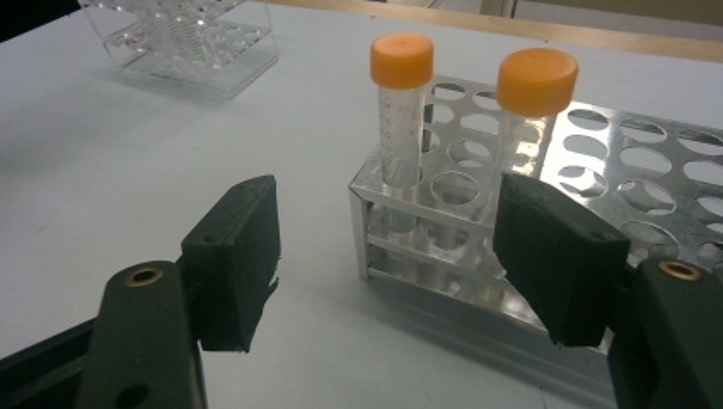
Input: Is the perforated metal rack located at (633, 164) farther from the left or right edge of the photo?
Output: left
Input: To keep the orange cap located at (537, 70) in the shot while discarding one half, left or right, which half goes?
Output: left
